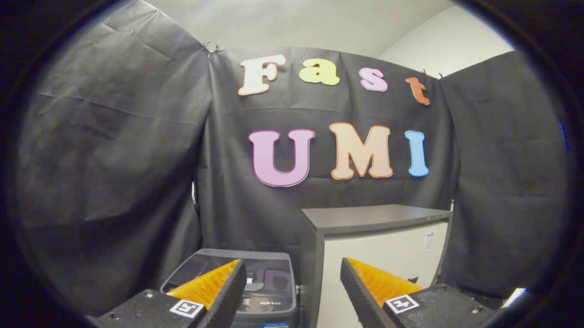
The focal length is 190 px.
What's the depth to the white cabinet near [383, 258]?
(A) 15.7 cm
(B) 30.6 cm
(B)
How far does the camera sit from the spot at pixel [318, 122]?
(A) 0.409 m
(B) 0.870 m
(B)
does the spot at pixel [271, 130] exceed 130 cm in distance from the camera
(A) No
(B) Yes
(A)
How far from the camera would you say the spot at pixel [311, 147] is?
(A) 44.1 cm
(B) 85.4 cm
(B)
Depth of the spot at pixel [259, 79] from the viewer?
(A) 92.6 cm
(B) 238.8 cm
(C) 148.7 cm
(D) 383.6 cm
(A)
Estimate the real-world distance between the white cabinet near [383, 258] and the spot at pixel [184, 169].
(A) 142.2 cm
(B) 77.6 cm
(B)
